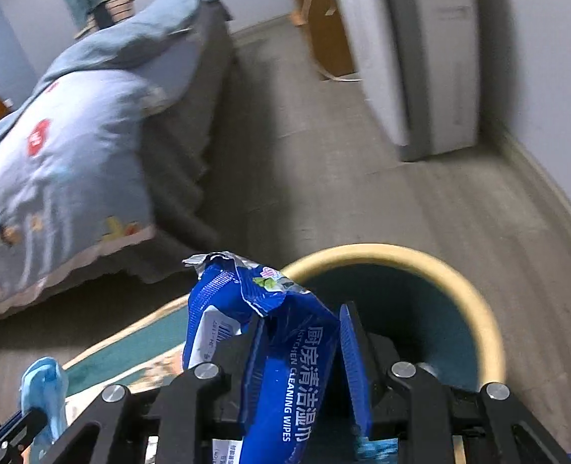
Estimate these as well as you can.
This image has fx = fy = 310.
Prompt: Depth check: is the surface at (120,163) in front of the surface at (527,267) from the camera's point of view? True or false?
Response: true

Prompt: Depth check: is the surface at (454,156) in front of the surface at (367,13) from the camera's point of view? True or false?
Response: false

Prompt: Depth check: is the surface at (351,319) in front of the surface at (413,209) from the camera's point of view? True or false?
Response: true

